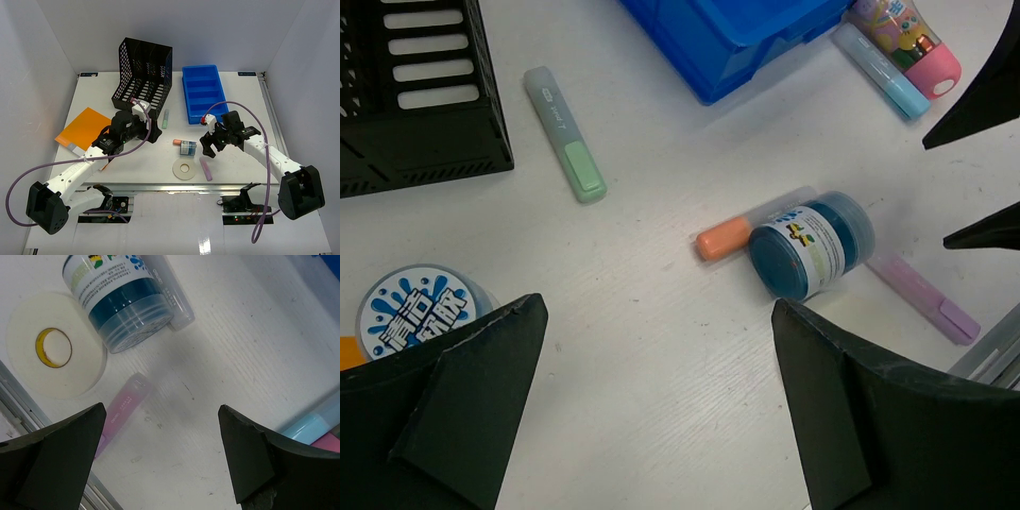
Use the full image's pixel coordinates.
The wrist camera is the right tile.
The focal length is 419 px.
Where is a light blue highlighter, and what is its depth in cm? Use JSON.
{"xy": [876, 69], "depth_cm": 40.5}
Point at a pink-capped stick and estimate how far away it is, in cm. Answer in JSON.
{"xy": [914, 42], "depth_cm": 38.9}
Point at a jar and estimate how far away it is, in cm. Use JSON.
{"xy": [808, 248], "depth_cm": 28.9}
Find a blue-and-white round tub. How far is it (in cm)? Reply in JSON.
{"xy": [414, 315], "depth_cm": 22.6}
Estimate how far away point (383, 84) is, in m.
0.32
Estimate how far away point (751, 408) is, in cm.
32.0
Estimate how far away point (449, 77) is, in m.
0.33
